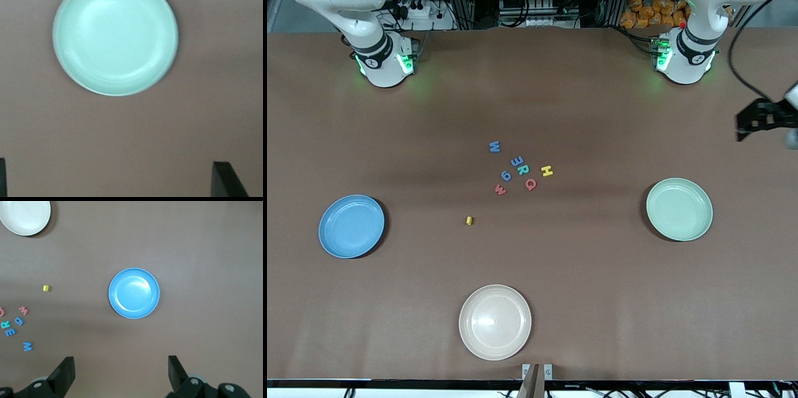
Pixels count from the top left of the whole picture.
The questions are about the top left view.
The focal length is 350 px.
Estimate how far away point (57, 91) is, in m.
0.613
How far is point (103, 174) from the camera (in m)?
0.642
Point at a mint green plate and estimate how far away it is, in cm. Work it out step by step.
Location: (115, 36)
Edges: (52, 35), (178, 35)
Size in the image = 178 − 52 = 126 px
Actual size ≈ 20.5 cm
Depth = focal length × actual size / size in the image = 350 × 20.5 / 126 = 56.9 cm
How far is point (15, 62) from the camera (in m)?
0.603
